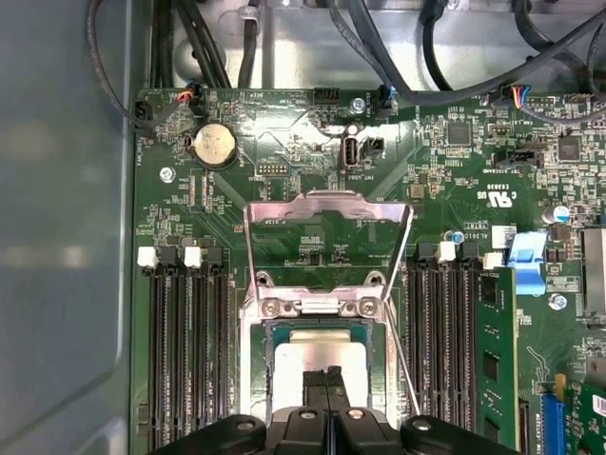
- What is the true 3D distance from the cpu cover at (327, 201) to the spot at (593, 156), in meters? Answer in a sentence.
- In the real scene, the cpu cover at (327, 201) and the spot at (593, 156) are separated by 0.158 meters, point to point.
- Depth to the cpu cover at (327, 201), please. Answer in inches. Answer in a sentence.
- In this image, the depth of the cpu cover at (327, 201) is roughly 5.1 inches.
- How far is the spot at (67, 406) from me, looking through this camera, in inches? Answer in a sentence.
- Looking through the camera, the spot at (67, 406) is about 5.2 inches away.
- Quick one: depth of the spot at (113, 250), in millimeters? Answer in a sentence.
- Measured from the camera, the spot at (113, 250) is 168 millimeters away.
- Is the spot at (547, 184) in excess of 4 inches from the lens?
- yes
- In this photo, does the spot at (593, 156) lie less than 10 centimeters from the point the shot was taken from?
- no
